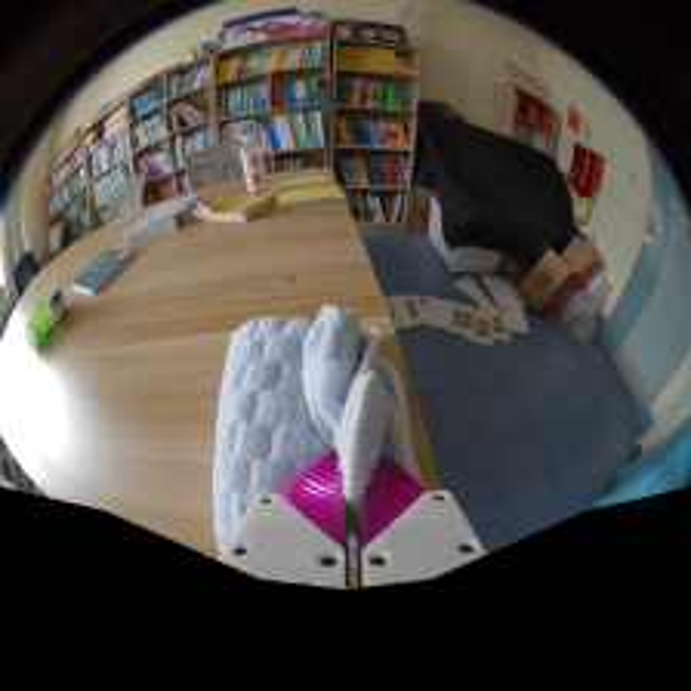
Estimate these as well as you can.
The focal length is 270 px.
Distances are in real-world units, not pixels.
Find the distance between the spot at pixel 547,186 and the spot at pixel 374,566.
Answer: 93.2 in
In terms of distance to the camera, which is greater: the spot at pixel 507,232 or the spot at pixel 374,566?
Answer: the spot at pixel 507,232
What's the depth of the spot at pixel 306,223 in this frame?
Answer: 21.7 in
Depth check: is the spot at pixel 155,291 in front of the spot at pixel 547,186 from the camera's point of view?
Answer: yes
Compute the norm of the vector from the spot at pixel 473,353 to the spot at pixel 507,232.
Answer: 35.4 in
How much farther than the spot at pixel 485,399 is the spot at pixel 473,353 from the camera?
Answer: 6.7 in
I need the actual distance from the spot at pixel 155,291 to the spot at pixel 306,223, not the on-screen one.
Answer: 13.8 in
